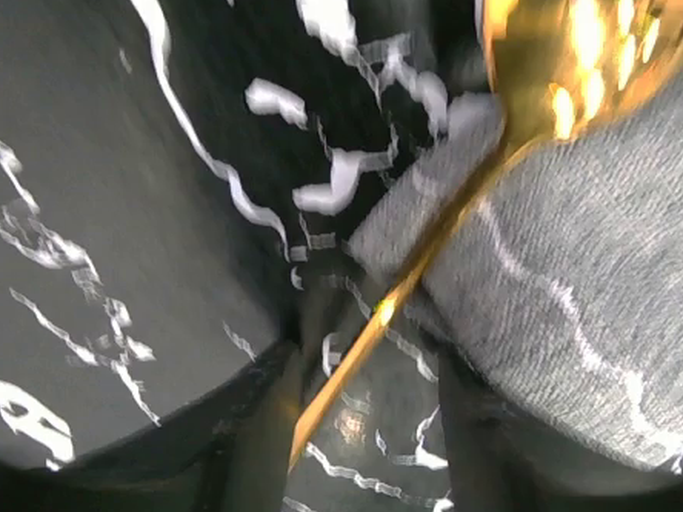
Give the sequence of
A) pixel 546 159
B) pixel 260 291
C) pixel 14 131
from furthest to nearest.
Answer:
pixel 260 291 > pixel 14 131 > pixel 546 159

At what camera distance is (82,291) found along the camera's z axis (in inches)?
5.56

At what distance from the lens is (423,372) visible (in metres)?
0.156

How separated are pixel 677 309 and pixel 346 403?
3.44 inches

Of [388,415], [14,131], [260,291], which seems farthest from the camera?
[388,415]

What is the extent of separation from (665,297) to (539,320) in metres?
0.025

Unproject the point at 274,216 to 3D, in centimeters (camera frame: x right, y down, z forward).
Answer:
(-1.4, -0.9, 13.1)

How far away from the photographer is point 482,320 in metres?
0.107

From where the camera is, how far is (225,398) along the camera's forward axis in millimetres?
101

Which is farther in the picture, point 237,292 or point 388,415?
point 388,415

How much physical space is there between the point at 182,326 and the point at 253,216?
36 millimetres

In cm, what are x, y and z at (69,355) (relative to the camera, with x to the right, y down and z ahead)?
(-6.7, 2.5, 15.2)

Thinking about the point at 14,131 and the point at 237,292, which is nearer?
the point at 14,131

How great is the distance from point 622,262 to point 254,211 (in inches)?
2.91

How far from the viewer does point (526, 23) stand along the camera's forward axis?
0.087m

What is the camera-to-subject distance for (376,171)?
12.5cm

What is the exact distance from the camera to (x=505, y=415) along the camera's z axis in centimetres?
9.2

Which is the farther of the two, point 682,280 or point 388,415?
point 388,415

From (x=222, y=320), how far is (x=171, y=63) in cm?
6.1

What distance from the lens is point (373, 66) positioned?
0.373 ft

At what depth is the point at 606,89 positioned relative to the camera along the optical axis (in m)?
0.091

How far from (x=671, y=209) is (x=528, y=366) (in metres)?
0.037

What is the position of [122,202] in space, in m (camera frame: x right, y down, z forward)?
(-0.046, -0.011, 0.129)
